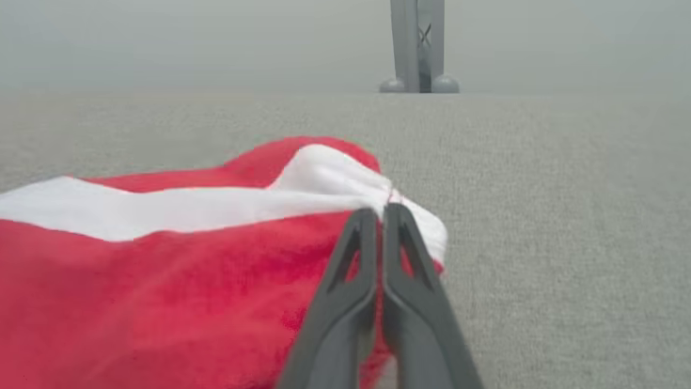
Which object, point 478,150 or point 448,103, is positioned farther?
point 448,103

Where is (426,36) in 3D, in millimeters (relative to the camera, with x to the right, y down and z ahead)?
(113, -224, 643)

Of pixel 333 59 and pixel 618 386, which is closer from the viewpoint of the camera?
pixel 618 386

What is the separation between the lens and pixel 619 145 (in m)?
0.291

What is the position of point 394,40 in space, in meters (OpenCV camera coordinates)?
(0.068, -0.218, 0.648)

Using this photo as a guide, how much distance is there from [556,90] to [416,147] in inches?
17.09

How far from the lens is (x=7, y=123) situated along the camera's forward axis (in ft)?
1.350

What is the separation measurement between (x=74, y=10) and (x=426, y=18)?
0.531m

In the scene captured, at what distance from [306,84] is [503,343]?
0.590m

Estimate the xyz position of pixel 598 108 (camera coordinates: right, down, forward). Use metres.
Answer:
(0.190, -0.065, 0.335)

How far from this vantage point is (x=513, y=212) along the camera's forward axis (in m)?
0.247

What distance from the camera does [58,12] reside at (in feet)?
2.353

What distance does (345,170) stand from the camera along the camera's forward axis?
0.416ft

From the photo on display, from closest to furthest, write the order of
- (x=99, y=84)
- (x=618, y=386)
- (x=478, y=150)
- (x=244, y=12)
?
(x=618, y=386) < (x=478, y=150) < (x=244, y=12) < (x=99, y=84)

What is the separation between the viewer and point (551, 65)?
61.9 cm

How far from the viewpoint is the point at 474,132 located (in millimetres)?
318

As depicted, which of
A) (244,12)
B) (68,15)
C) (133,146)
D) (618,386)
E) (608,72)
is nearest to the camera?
(618,386)

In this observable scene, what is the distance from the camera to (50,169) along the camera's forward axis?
13.14 inches

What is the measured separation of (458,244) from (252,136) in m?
0.178

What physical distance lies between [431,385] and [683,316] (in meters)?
0.188

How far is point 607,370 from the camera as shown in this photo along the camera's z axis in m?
0.175

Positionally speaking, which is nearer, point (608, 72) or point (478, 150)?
point (478, 150)

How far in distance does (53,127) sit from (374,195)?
0.373m
